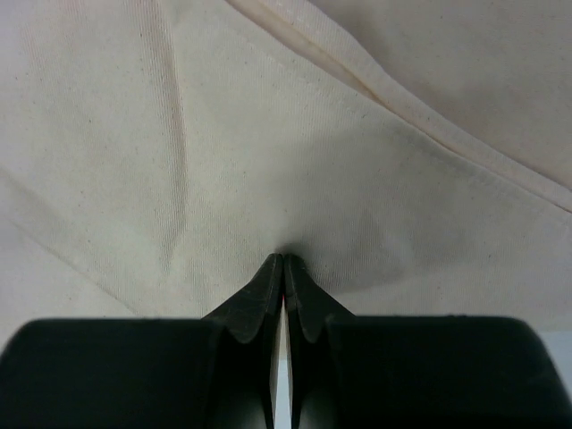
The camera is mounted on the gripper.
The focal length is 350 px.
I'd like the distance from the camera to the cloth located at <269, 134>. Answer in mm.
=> Approx. 150 millimeters.
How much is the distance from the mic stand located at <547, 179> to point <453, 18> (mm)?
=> I don't see the mic stand anywhere in the frame.
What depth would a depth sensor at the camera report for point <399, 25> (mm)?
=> Approx. 138 millimeters.
